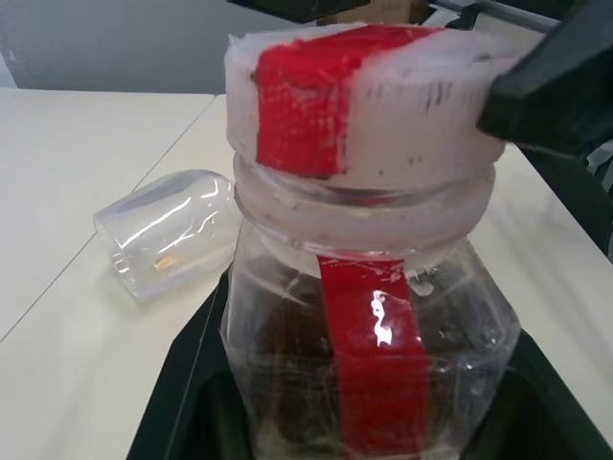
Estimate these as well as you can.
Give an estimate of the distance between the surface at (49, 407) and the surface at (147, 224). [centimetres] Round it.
11cm

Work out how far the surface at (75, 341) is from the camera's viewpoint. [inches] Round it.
9in

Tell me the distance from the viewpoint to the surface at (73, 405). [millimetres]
194mm

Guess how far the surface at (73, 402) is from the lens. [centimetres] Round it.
20cm

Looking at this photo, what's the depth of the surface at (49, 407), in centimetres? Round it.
19cm

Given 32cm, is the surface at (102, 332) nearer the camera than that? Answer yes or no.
yes

